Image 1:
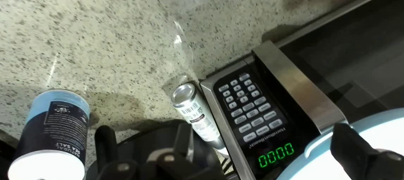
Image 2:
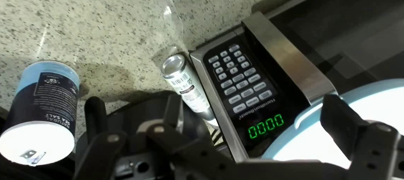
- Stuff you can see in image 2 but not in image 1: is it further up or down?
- down
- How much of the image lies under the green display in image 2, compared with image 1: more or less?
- more
